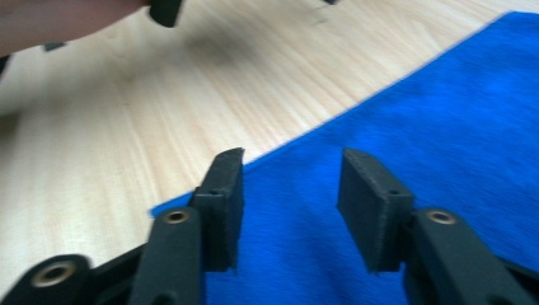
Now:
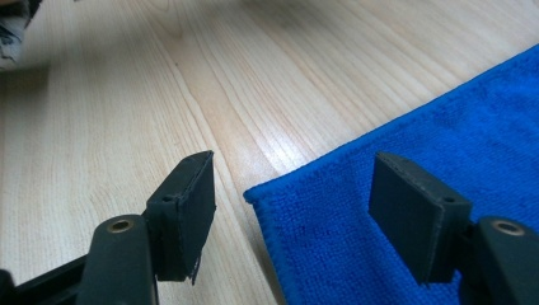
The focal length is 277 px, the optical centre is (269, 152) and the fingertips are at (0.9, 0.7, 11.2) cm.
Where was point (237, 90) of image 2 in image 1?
[173, 124]
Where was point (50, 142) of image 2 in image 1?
[16, 179]
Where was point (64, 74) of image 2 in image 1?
[32, 118]
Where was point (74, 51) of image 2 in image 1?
[42, 98]
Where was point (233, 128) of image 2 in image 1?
[166, 157]
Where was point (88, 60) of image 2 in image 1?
[53, 104]
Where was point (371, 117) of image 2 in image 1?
[279, 140]
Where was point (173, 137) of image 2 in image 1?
[117, 168]
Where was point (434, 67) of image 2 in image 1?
[337, 93]
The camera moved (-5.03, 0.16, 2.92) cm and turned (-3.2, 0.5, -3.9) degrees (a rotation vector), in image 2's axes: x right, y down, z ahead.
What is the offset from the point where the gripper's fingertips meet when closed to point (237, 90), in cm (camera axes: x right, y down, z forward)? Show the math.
In image 1: (173, 124)
Lens distortion: small
Without the rotation = (173, 124) rotated by (3.2, -0.5, 3.9) degrees = (172, 102)
Parallax in x = 172 − 237 = -65 px
Pixels from centre = 172 − 269 = -97 px
Depth = (focal length × move right − pixels from centre × move ahead) ÷ parallax = (277 × (-5.03) − (-97) × 2.92) ÷ (-65) = (-1393.31 − (-283.24)) ÷ (-65) = -1110.07 ÷ (-65) = 17.1 cm
Right of the camera = (x − centre x) × depth ÷ focal length = (237 − 269) × 17.1 ÷ 277 = -2.0 cm
Down from the camera = (y − centre y) × depth ÷ focal length = (90 − 152) × 17.1 ÷ 277 = -3.8 cm
Offset = (right, down, depth) − fingertips = (-2.0, -3.8, 17.1) − (0.9, 0.7, 11.2) = (-2.9, -4.5, 5.9) cm
Between the fingers? no
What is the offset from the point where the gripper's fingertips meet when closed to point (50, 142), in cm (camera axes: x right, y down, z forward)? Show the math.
In image 1: (16, 179)
Lens distortion: small
Without the rotation = (16, 179) rotated by (3.2, -0.5, 3.9) degrees = (11, 146)
Parallax in x = 11 − 50 = -39 px
Pixels from centre = 11 − 269 = -258 px
Depth = (focal length × move right − pixels from centre × move ahead) ÷ parallax = (277 × (-5.03) − (-258) × 2.92) ÷ (-39) = (-1393.31 − (-753.36)) ÷ (-39) = -639.95 ÷ (-39) = 16.4 cm
Right of the camera = (x − centre x) × depth ÷ focal length = (50 − 269) × 16.4 ÷ 277 = -13.0 cm
Down from the camera = (y − centre y) × depth ÷ focal length = (142 − 152) × 16.4 ÷ 277 = -0.6 cm
Offset = (right, down, depth) − fingertips = (-13.0, -0.6, 16.4) − (0.9, 0.7, 11.2) = (-13.9, -1.3, 5.2) cm
Between the fingers? no
